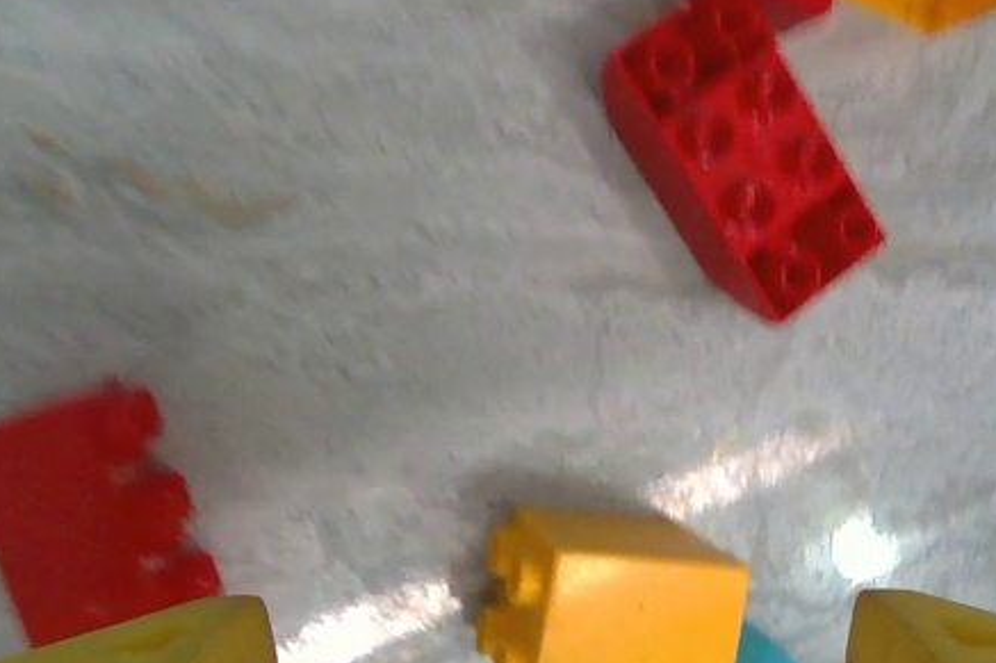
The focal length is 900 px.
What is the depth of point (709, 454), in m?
0.196
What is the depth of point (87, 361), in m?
0.162
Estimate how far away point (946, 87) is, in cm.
21.0
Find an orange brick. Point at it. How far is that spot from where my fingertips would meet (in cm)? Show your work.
Where the fingertips would meet: at (557, 643), depth ≈ 9.3 cm
Orange brick: at (614, 620), depth ≈ 15.8 cm
Ahead = object depth - fingertip depth = 15.8 - 9.3 = 6.5 cm
Right of the fingertips ≈ 1.1 cm
Down from the fingertips ≈ 2.0 cm
Straight-line distance = sqrt(ahead^2 + right^2 + down^2) = sqrt(6.5^2 + 1.1^2 + 2.0^2) = 6.9 cm
